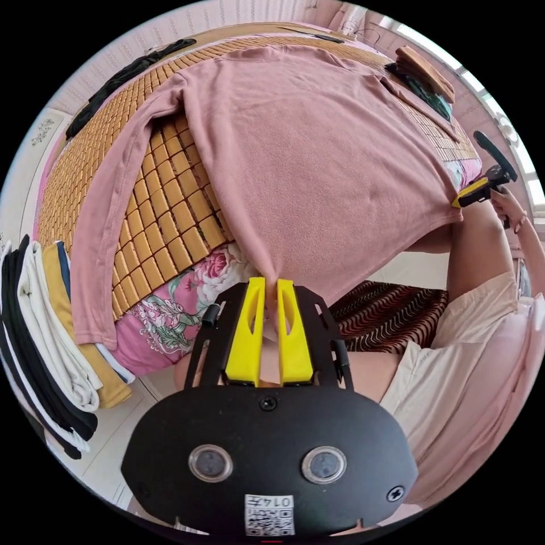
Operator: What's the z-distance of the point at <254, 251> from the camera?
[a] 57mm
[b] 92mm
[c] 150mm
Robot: [c]
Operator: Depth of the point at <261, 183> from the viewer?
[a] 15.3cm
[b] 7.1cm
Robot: [a]
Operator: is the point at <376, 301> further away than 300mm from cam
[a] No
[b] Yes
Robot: [b]
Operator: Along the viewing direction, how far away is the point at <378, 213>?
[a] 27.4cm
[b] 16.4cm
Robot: [b]
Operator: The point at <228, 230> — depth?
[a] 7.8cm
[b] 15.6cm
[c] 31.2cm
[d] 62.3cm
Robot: [b]
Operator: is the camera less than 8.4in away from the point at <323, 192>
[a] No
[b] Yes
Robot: [b]
